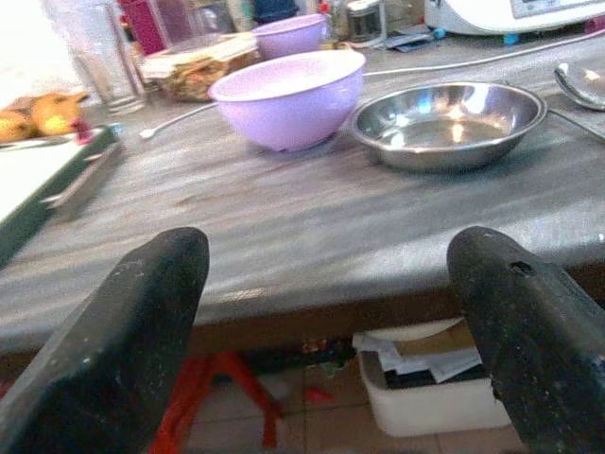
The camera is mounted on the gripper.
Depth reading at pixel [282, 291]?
approx. 22.4 cm
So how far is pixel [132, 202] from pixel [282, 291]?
approx. 20.5 cm
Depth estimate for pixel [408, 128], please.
approx. 34.0 cm
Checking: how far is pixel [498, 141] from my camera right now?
approx. 24.7 cm
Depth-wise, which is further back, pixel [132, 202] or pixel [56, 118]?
pixel [56, 118]
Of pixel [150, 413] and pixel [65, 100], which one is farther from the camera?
pixel [65, 100]
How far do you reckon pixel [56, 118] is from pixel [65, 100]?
approx. 3.2 cm
